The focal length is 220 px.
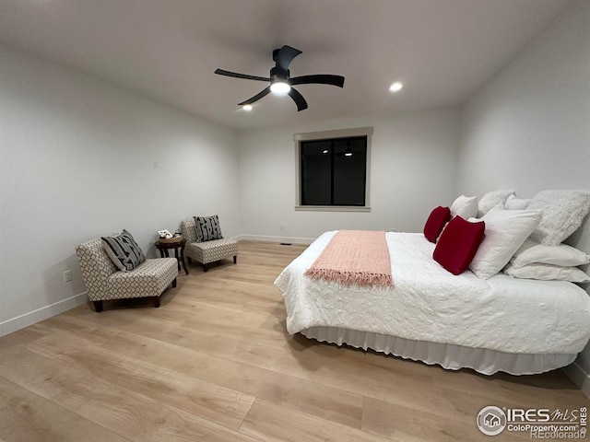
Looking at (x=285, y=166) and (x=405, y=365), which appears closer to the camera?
(x=405, y=365)

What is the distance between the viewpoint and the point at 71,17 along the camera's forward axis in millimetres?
1701

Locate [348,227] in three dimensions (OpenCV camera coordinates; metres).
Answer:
(1.15, 0.15, 4.70)

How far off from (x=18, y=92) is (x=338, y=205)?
453 centimetres

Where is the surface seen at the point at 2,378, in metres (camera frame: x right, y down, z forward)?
(-2.02, 1.08, 1.52)

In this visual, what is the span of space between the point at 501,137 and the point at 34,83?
4954mm

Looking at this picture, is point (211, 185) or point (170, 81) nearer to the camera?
point (170, 81)

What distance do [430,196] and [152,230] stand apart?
190 inches

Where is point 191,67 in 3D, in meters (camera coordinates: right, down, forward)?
(-1.15, -1.70, 2.44)

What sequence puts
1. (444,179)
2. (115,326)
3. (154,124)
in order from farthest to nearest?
(444,179)
(154,124)
(115,326)

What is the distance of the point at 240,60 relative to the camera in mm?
2312

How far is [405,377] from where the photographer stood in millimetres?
1499

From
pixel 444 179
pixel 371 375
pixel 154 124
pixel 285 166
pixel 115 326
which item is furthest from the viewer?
pixel 285 166

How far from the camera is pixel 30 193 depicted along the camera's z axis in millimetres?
2146

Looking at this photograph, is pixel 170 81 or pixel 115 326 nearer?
pixel 115 326

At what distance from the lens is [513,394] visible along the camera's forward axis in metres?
1.36

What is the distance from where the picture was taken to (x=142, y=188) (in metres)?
3.20

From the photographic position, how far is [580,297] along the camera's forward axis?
1.31m

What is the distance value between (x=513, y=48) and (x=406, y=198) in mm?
2474

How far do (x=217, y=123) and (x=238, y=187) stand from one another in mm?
1476

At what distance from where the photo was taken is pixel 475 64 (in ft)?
8.09

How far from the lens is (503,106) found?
8.22 ft

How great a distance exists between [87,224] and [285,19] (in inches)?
118
